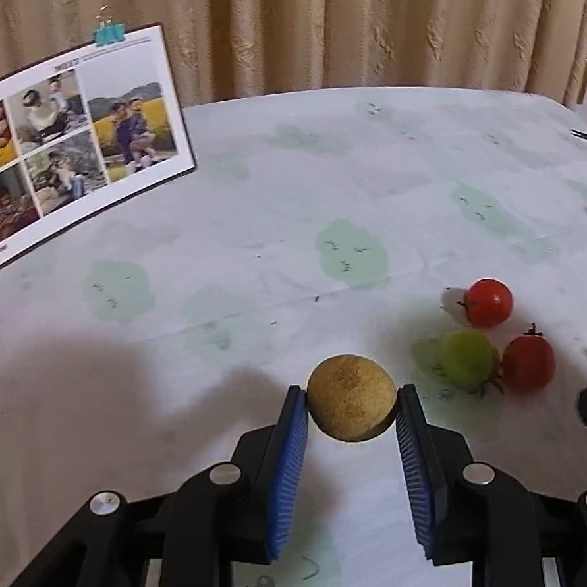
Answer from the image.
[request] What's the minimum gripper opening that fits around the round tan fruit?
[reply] 26 millimeters
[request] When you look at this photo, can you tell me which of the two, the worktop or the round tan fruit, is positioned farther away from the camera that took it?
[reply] The worktop
